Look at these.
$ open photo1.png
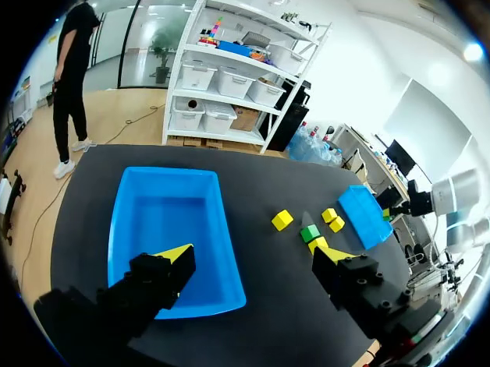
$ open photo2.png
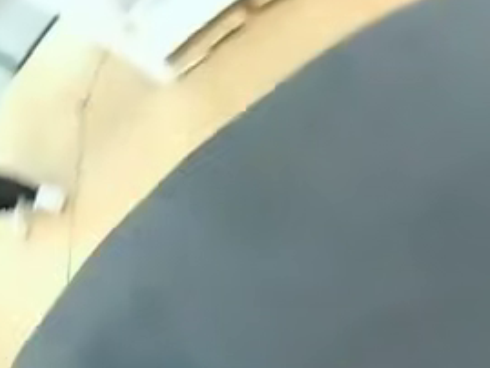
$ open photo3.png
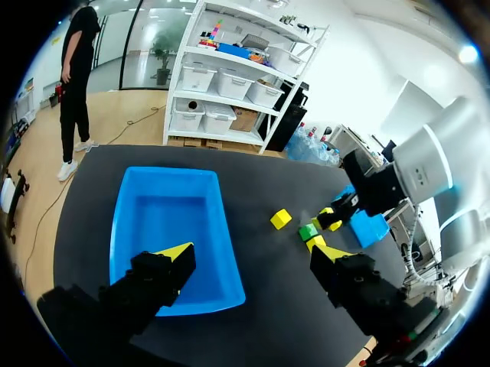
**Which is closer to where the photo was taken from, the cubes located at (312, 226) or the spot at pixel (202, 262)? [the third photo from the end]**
The spot at pixel (202, 262)

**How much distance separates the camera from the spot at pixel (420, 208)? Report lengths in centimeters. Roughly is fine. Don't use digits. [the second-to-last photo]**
Twenty-one centimetres

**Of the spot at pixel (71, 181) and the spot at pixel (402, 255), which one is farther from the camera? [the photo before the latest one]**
The spot at pixel (71, 181)

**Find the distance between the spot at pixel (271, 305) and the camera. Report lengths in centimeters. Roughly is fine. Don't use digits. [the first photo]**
Twenty-three centimetres

